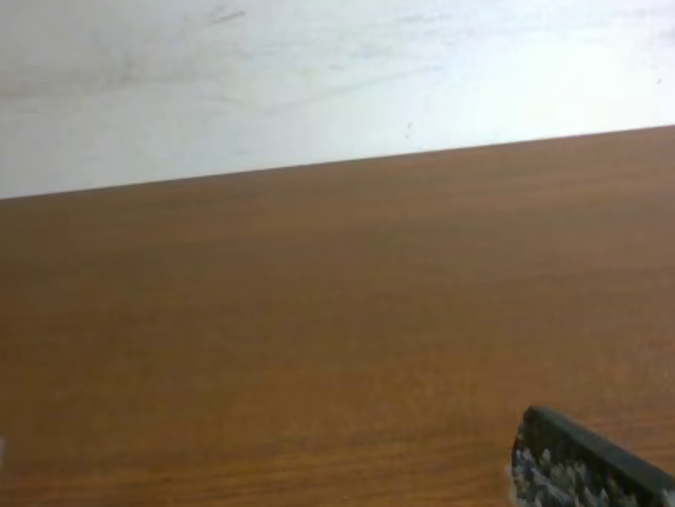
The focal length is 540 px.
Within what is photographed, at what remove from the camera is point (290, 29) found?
0.55 metres

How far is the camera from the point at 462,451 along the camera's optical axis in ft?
0.96

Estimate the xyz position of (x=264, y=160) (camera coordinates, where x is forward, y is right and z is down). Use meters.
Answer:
(0.618, -0.086, -0.107)

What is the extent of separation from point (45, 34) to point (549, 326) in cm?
53.5

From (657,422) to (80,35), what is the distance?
22.59 inches

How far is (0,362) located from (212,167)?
12.82 inches

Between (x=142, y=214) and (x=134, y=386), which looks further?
(x=142, y=214)

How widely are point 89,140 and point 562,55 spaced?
0.52m

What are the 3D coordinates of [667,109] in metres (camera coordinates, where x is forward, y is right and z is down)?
(0.641, 0.359, -0.160)

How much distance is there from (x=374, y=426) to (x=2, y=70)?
52.4 cm

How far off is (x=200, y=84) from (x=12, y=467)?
0.41m

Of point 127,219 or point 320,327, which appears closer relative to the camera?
point 320,327

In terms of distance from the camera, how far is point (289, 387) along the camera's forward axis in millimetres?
334

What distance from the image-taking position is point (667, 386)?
328 millimetres

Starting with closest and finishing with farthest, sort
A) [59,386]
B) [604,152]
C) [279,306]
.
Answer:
1. [59,386]
2. [279,306]
3. [604,152]

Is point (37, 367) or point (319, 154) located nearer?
point (37, 367)

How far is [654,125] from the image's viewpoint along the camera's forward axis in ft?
2.13

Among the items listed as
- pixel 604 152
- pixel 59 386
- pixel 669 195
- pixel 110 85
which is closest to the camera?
pixel 59 386

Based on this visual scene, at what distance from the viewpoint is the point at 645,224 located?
0.47 metres

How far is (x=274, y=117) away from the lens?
592mm

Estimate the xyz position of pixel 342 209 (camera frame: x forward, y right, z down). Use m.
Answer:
(0.527, 0.003, -0.043)

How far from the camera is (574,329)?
37.1 centimetres

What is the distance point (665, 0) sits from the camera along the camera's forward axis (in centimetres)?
57.8
